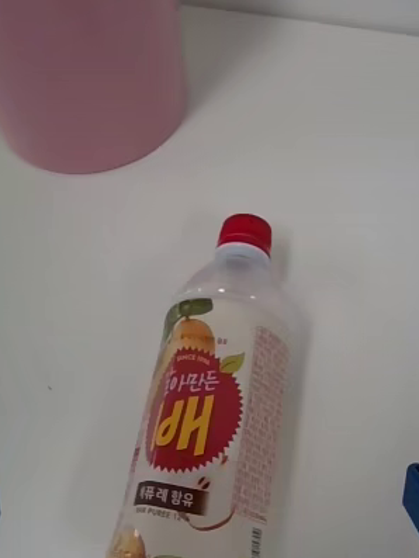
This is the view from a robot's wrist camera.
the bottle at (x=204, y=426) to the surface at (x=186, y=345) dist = 0.041 m
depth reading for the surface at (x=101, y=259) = 0.366 m
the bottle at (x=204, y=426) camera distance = 0.236 m
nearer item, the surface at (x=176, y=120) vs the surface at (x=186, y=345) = the surface at (x=186, y=345)
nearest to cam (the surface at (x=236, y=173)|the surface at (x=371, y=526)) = the surface at (x=371, y=526)
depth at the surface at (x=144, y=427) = 0.252 m
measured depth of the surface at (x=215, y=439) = 0.233 m
